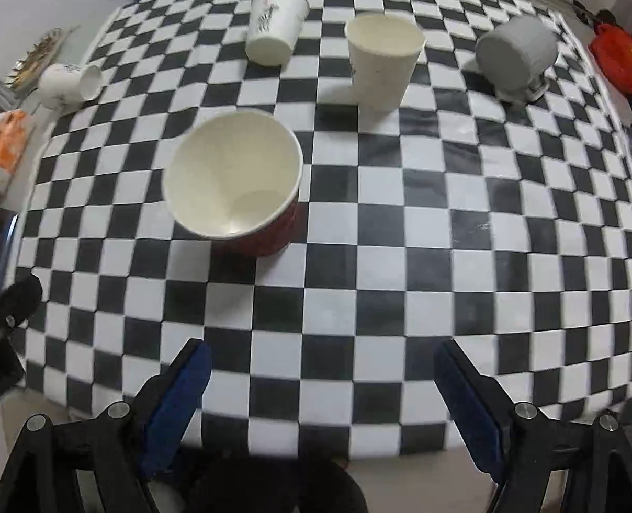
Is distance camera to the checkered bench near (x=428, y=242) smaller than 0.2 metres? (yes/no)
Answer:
no
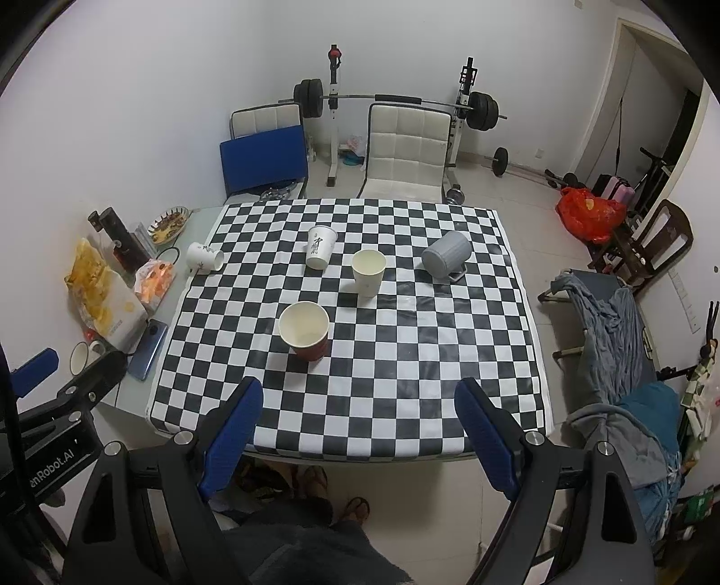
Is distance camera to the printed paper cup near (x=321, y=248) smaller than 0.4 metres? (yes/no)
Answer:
no
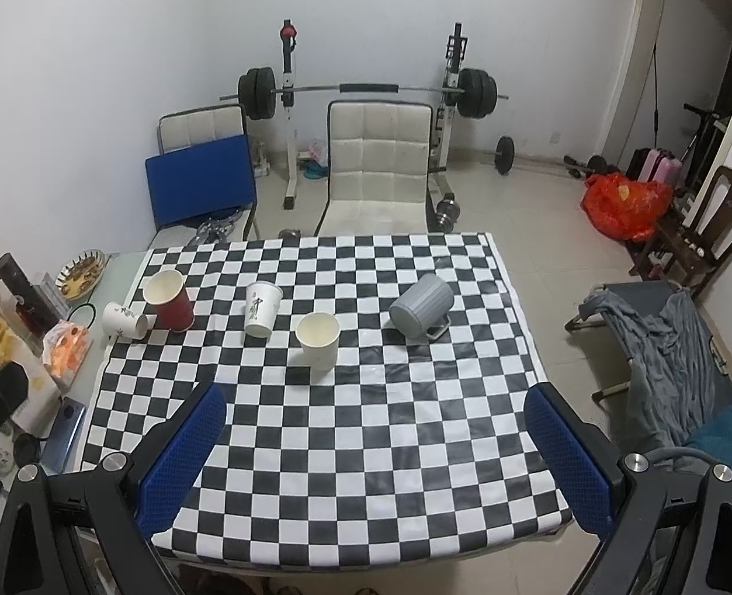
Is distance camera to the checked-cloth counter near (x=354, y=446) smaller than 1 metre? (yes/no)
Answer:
yes
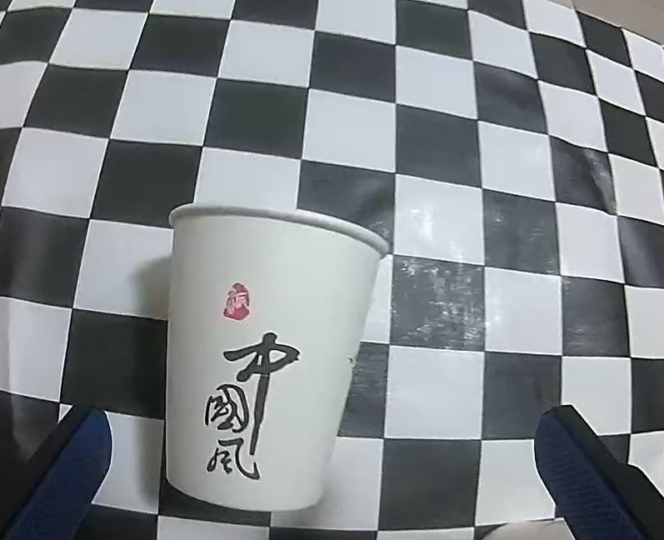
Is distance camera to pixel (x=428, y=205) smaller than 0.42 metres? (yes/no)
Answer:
yes
